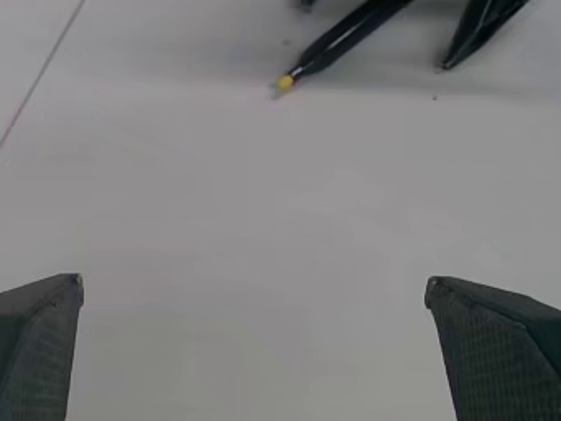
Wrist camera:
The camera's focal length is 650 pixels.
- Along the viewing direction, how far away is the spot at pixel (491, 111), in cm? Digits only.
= 23.3
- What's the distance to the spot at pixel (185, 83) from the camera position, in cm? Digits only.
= 26.4
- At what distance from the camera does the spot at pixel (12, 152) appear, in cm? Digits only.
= 25.2
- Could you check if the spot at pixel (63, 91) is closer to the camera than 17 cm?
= Nope
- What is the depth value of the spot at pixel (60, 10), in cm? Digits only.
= 30.8
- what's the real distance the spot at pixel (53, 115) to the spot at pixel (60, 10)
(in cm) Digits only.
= 7.4
